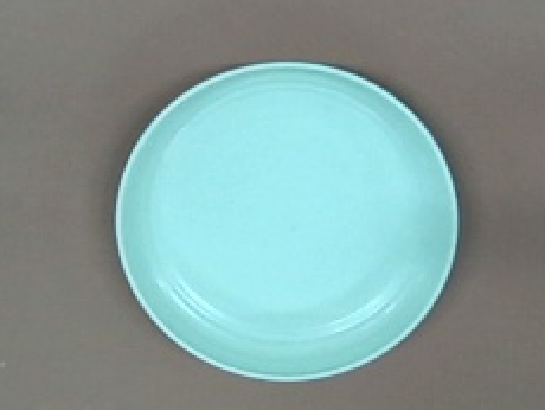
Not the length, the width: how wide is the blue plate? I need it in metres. 0.197 m.
